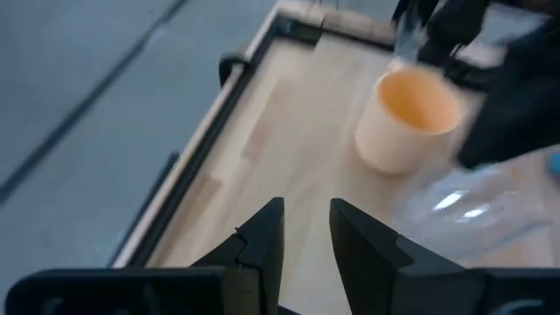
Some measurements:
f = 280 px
### Say how far the tool tip is from the mug at (415, 109).
1) 25 centimetres 2) 36 centimetres
1) 25 centimetres

